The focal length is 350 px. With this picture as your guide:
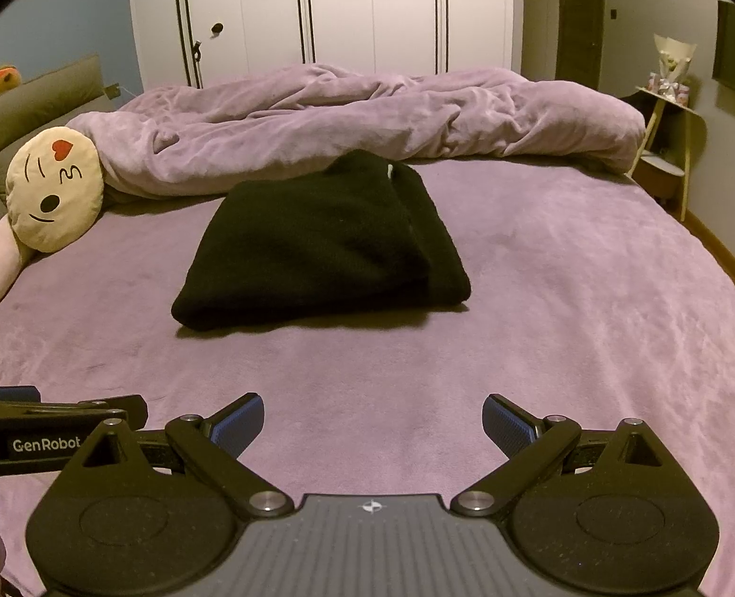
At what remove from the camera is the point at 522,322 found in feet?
1.019

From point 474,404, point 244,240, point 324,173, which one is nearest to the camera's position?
point 474,404

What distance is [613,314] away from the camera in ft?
0.969

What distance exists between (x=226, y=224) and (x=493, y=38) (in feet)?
6.509

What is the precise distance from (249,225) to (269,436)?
0.718 feet

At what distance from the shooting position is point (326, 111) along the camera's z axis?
609mm

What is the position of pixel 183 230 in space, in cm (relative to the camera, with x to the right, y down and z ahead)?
(-30.4, -11.6, 52.6)

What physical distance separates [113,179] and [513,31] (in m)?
2.065

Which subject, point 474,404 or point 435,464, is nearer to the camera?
point 435,464

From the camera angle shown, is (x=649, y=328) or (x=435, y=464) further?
(x=649, y=328)

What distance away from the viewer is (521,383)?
0.257m

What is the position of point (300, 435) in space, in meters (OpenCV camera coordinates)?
(-0.050, 0.100, 0.245)

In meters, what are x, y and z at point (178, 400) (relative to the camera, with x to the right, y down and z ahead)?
(-0.168, 0.088, 0.273)

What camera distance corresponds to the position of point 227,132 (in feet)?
2.050

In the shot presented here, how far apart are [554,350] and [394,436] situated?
15.9 centimetres

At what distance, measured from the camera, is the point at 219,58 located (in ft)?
5.153

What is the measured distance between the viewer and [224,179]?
0.584 meters

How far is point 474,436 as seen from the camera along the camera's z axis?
0.755ft

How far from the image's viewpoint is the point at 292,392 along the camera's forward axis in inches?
10.87

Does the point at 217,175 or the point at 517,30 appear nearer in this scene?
the point at 217,175

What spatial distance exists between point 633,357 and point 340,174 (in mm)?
424

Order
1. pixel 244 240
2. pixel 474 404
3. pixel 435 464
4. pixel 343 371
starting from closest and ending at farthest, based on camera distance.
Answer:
pixel 435 464, pixel 474 404, pixel 343 371, pixel 244 240

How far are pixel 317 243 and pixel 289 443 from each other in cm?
17.8
